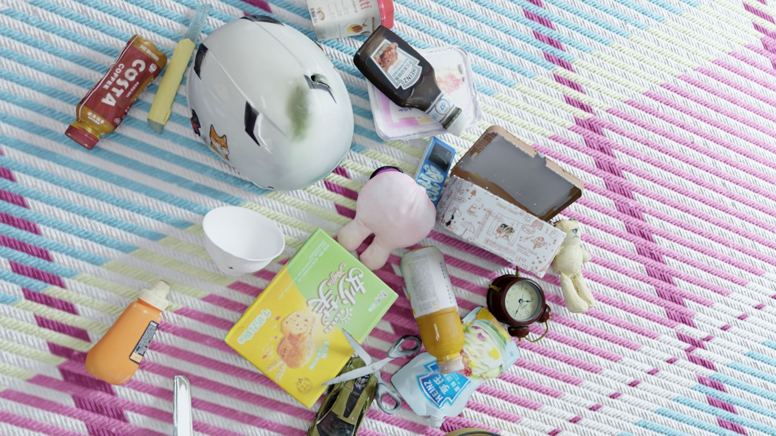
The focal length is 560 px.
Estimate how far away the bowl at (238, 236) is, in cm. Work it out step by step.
Edges: (204, 240), (285, 240)
Real span: about 11.6 cm
Span in the image = 285 - 204 = 81 px
Distance from the camera = focal length * real span / span in the image = 560 * 11.6 / 81 = 80.2 cm
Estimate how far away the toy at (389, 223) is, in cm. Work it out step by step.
Edges: (423, 186), (360, 261)
Real span: about 14.7 cm
Span in the image = sqrt((423 - 360)^2 + (261 - 186)^2) = 98 px
Distance from the camera = focal length * real span / span in the image = 560 * 14.7 / 98 = 84.0 cm
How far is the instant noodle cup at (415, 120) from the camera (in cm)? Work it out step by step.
Edges: (369, 103), (474, 80)
Real span: about 17.1 cm
Span in the image = sqrt((474 - 369)^2 + (103 - 80)^2) = 107 px
Distance from the camera = focal length * real span / span in the image = 560 * 17.1 / 107 = 89.5 cm
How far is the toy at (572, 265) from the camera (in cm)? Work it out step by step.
Edges: (567, 219), (576, 313)
Real span: about 15.4 cm
Span in the image = sqrt((576 - 567)^2 + (313 - 219)^2) = 94 px
Distance from the camera = focal length * real span / span in the image = 560 * 15.4 / 94 = 91.7 cm
